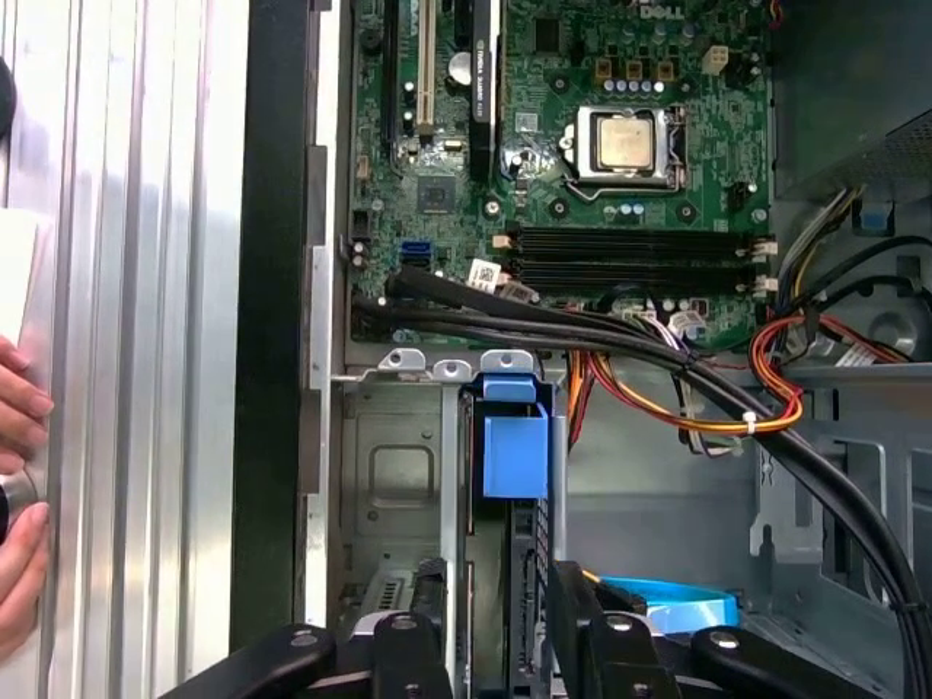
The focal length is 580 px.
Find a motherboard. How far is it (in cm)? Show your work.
Pixel: (561, 153)
Endpoints: (353, 174), (768, 174)
Span in pixels = 768 - 353 = 415 px
True span: about 24.3 cm
Distance from the camera = focal length * true span / span in pixels = 580 * 24.3 / 415 = 34.0 cm
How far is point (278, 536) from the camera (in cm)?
16.7
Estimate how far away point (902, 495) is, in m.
0.233
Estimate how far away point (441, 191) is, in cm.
33.0
